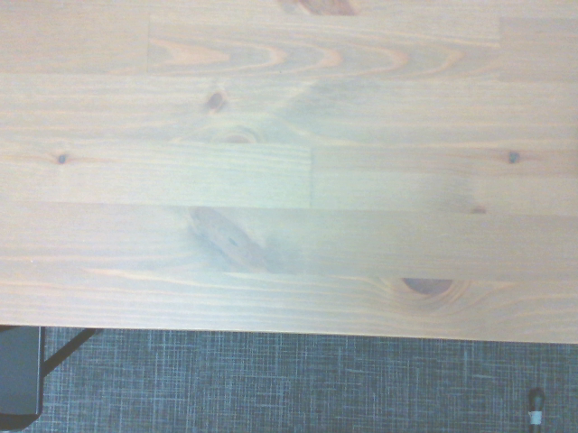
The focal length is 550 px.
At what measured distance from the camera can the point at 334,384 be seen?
1100mm

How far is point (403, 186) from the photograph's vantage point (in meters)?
0.38

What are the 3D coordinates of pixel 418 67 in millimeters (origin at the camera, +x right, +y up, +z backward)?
(90, 102, -387)

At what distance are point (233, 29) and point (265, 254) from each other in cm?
16.2

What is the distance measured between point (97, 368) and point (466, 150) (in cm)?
96.2

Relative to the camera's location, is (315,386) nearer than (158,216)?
No

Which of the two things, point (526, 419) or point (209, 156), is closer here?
point (209, 156)

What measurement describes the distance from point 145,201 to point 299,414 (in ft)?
2.73

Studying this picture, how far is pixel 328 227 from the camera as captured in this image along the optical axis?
38.0 cm

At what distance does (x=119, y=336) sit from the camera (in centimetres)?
111.6

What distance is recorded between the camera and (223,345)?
3.640 ft

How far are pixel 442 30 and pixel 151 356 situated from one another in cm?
92.2

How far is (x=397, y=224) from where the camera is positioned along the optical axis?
0.38 m

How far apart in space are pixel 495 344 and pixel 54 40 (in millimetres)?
985

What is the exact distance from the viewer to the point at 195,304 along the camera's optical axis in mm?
380

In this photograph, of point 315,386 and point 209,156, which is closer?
point 209,156

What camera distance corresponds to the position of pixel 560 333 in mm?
371

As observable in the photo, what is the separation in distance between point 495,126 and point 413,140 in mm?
57

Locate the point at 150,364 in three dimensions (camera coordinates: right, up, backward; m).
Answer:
(-0.282, -0.310, -1.110)

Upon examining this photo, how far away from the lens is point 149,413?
1105 millimetres

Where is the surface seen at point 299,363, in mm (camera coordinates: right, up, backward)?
(18, -305, -1104)
